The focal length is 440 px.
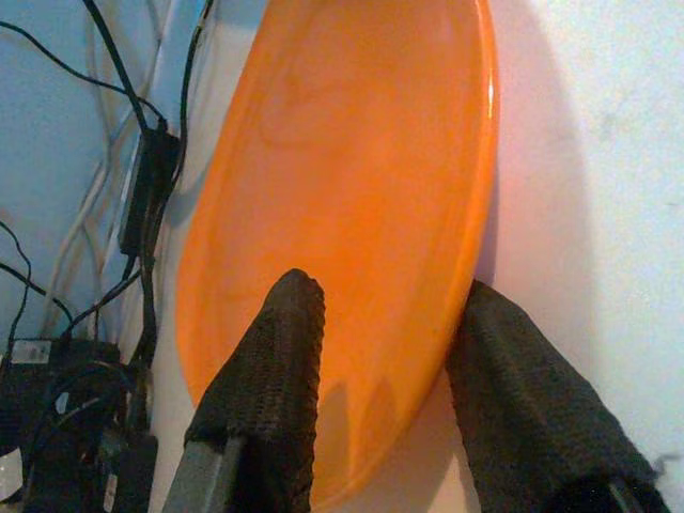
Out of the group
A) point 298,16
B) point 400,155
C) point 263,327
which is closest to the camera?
point 263,327

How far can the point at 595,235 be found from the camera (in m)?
0.088

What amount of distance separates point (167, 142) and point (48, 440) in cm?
28.9

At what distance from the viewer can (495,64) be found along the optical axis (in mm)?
92

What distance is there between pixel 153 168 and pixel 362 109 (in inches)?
13.08

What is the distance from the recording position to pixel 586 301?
0.087 metres

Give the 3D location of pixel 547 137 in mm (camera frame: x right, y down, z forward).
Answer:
(48, -29, 100)

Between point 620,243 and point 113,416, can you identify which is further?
point 113,416

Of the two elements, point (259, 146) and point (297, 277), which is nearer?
point (297, 277)

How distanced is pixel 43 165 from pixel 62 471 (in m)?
0.287

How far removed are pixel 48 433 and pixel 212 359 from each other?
0.252m

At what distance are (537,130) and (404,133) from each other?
46mm

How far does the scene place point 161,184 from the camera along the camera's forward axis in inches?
16.98

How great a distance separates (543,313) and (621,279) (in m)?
0.017

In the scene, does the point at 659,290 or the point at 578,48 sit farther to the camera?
the point at 578,48

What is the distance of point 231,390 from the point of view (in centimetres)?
6.5

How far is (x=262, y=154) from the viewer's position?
237 millimetres

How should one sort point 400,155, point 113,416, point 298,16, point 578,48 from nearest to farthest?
point 578,48
point 400,155
point 298,16
point 113,416

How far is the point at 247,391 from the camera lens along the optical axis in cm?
6.3

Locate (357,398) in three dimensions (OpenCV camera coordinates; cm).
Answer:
(0.4, 3.7, 11.6)

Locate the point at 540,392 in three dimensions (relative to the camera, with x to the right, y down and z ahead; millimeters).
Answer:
(28, 19, 62)

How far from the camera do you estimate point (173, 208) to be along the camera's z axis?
0.424 m

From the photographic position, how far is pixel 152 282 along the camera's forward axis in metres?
0.388
